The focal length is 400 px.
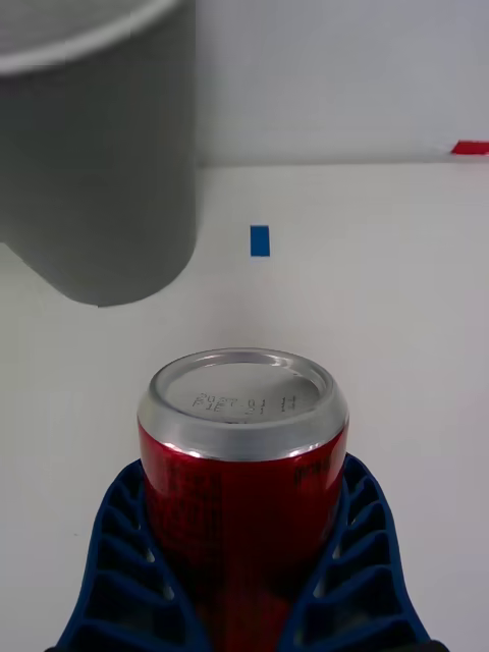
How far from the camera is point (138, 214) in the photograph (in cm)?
26.3

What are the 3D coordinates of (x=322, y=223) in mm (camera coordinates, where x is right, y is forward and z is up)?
(83, 404, 106)

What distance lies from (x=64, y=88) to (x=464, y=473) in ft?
1.15

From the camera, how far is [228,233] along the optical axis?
0.40 meters

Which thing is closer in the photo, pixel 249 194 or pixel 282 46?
pixel 282 46

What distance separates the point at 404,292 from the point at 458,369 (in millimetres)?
82

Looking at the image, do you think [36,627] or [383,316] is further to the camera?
[383,316]

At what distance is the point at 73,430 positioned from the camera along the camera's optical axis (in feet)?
1.03

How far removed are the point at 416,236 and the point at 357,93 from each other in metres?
0.15

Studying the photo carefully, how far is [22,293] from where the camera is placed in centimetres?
36.5

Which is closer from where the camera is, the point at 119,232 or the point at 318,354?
the point at 119,232

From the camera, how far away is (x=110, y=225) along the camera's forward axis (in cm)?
25.8

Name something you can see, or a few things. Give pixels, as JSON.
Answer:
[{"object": "can", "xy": [242, 465]}]

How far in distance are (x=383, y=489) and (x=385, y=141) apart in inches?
13.78

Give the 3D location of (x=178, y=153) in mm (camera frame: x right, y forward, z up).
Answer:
(-39, 256, 113)

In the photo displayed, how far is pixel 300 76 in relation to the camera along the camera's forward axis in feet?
1.17

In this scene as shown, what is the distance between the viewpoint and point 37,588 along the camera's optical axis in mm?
268

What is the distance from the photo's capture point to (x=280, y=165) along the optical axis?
1.445 ft
